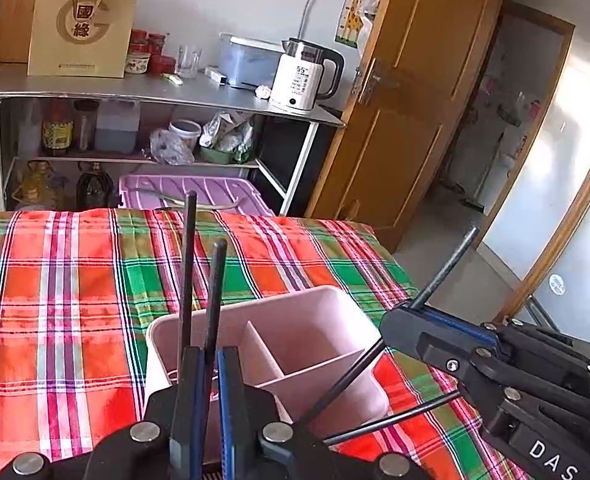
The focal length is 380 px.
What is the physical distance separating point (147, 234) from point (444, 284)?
212.3 centimetres

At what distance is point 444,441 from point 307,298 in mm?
258

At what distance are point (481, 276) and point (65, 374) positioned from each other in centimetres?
277.8

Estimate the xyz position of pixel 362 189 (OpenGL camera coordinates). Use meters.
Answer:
(0.298, 0.218, -1.629)

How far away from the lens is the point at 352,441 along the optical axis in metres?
0.32

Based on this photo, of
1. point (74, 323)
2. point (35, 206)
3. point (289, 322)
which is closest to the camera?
point (289, 322)

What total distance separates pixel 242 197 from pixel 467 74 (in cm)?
127.2

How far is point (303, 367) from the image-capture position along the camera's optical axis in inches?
11.50

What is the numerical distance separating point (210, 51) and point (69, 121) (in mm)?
619

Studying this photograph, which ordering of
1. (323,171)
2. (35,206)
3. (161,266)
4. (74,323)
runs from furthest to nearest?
1. (323,171)
2. (35,206)
3. (161,266)
4. (74,323)

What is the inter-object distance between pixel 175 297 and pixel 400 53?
127.7cm

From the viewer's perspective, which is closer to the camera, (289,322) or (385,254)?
(289,322)

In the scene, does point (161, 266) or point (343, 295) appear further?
point (161, 266)

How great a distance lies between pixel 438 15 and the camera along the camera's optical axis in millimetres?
1248

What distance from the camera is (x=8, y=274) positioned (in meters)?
0.32

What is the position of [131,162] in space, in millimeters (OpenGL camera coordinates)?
(-596, 298, -1287)

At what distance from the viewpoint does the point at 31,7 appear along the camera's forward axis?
85.7cm

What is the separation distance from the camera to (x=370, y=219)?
1829mm

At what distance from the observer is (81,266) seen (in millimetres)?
373

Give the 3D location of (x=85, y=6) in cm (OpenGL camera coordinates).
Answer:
(-55.8, 69.7, -81.1)

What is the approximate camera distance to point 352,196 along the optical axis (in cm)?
162.0

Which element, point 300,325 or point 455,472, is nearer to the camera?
point 300,325

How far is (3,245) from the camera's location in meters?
0.34
